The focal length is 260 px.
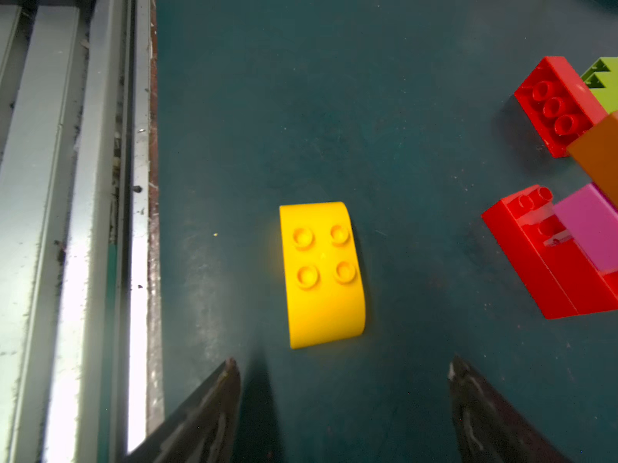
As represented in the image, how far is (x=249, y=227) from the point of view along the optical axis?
0.14m

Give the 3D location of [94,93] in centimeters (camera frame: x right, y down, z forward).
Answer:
(-11.8, -7.2, 15.7)

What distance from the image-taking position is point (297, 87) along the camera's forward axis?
17.7 cm

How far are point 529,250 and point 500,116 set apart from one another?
11.7cm

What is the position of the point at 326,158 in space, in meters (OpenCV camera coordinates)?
(0.012, -0.041, 0.156)

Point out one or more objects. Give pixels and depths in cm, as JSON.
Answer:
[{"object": "green mat", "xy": [401, 120], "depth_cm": 17.5}, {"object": "loose yellow brick", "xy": [323, 271], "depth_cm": 10.9}]

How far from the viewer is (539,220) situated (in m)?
0.13

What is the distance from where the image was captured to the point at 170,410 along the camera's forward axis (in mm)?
105

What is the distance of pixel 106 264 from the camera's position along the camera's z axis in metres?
0.12

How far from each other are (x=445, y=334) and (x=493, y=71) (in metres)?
0.22

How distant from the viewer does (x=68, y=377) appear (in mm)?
107

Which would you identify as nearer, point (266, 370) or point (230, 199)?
point (266, 370)

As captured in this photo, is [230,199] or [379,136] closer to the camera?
[230,199]

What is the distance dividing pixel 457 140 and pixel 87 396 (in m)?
0.23

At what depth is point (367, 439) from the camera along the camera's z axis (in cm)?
10.4

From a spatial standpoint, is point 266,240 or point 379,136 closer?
point 266,240

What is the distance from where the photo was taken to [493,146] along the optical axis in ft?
0.57

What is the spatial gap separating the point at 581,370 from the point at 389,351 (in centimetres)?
10.3
